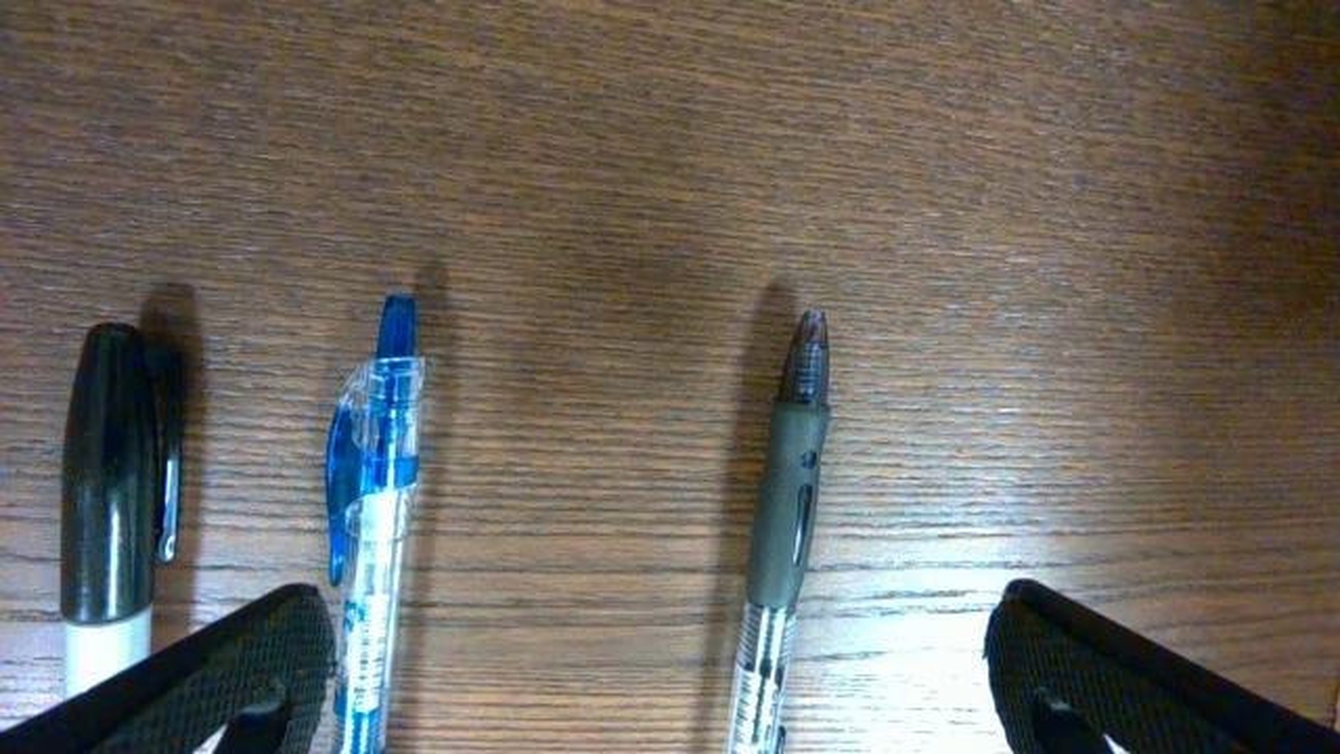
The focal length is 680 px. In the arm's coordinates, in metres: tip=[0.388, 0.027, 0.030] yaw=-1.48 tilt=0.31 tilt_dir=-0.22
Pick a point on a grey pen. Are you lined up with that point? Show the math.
Grey pen: pixel (792, 482)
Going straight down, the gripper lands at: (647, 516)
Offset right in the picture ≈ 0.026 m
Offset up in the picture ≈ 0.010 m
Picture right, in the arm's axes = (cos(yaw), sin(yaw)) = (cos(-1.48), sin(-1.48)) = (0.091, -0.996)
Picture up, in the arm's axes = (-sin(yaw), cos(yaw)) = (0.996, 0.091)
Move = offset right × picture right + offset up × picture up = 0.026 × (0.091, -0.996) + 0.010 × (0.996, 0.091) = (0.012, -0.025) m
Goal = tip + move = (0.388, 0.027) + (0.012, -0.025) = (0.400, 0.002) m
Distance to move = √(0.012² + (-0.025)²) = 0.028 m
Lined up (within 0.02 m)? 0.028 ≥ 0.02, so no
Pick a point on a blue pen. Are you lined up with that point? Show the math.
Blue pen: pixel (375, 522)
Going straight down, the gripper lands at: (647, 516)
Offset right in the picture ≈ -0.049 m
Offset up in the picture ≈ 0.003 m
Picture right, in the arm's axes = (cos(yaw), sin(yaw)) = (cos(-1.48), sin(-1.48)) = (0.091, -0.996)
Picture up, in the arm's axes = (-sin(yaw), cos(yaw)) = (0.996, 0.091)
Move = offset right × picture right + offset up × picture up = -0.049 × (0.091, -0.996) + 0.003 × (0.996, 0.091) = (-0.001, 0.049) m
Goal = tip + move = (0.388, 0.027) + (-0.001, 0.049) = (0.387, 0.076) m
Distance to move = √((-0.001)² + 0.049²) = 0.049 m
Lined up (within 0.02 m)? 0.049 ≥ 0.02, so no
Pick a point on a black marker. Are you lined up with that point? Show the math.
Black marker: pixel (105, 482)
Going straight down, the gripper lands at: (647, 516)
Offset right in the picture ≈ -0.090 m
Offset up in the picture ≈ 0.013 m
Picture right, in the arm's axes = (cos(yaw), sin(yaw)) = (cos(-1.48), sin(-1.48)) = (0.091, -0.996)
Picture up, in the arm's axes = (-sin(yaw), cos(yaw)) = (0.996, 0.091)
Move = offset right × picture right + offset up × picture up = -0.090 × (0.091, -0.996) + 0.013 × (0.996, 0.091) = (0.005, 0.091) m
Goal = tip + move = (0.388, 0.027) + (0.005, 0.091) = (0.393, 0.118) m
Distance to move = √(0.005² + 0.091²) = 0.091 m
Lined up (within 0.02 m)? 0.091 ≥ 0.02, so no
